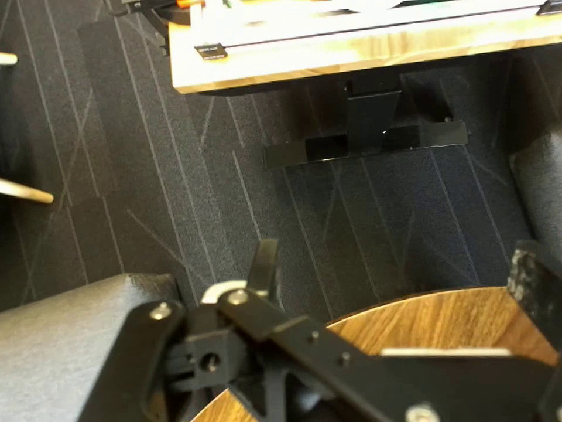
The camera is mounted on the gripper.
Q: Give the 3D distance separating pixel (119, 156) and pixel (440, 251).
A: Roughly 1.18 m.
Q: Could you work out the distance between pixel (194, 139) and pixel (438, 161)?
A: 0.85 m or so.
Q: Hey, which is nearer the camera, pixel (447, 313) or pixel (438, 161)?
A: pixel (447, 313)
